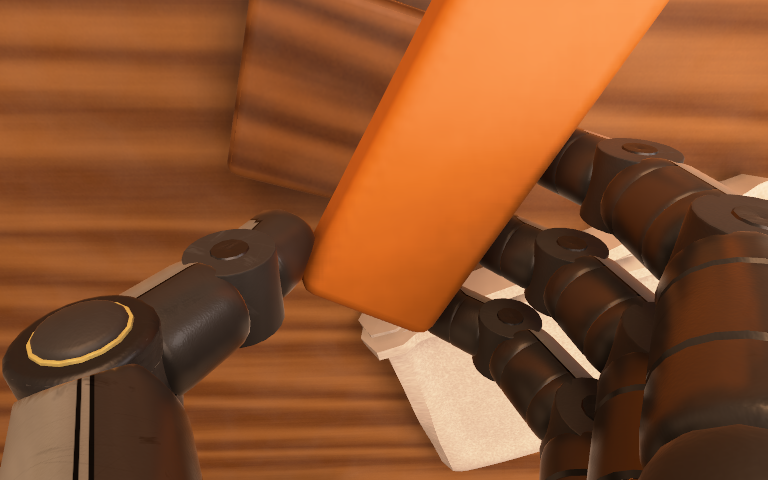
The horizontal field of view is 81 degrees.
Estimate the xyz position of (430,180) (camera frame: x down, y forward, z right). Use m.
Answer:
(-0.017, 0.128, 0.013)

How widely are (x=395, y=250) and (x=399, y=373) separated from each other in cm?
30.5

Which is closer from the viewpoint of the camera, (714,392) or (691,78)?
(714,392)

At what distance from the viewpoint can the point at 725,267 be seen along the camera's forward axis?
0.071 m

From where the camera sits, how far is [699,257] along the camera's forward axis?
77 millimetres

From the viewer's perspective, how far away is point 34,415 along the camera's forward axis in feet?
0.256

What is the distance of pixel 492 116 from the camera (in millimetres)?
120

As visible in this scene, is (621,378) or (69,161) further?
(69,161)

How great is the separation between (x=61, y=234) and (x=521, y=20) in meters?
0.399

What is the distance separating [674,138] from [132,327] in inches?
15.50

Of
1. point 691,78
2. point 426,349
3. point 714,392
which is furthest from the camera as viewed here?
point 426,349

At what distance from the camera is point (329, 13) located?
252 mm

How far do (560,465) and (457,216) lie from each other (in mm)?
70

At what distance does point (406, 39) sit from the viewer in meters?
0.260

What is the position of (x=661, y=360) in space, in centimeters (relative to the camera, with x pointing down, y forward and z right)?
(1.7, 6.4, 4.0)

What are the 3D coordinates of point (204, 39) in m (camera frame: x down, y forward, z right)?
(-0.134, 0.300, -0.120)

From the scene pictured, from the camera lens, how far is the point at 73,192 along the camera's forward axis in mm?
351

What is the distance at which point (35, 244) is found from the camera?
373mm

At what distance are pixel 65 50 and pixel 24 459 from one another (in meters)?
0.320

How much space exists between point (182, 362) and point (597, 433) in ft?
0.297

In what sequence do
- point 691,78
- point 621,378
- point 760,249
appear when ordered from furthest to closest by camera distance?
point 691,78, point 621,378, point 760,249

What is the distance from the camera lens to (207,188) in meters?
0.355

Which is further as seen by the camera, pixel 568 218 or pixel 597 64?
pixel 568 218
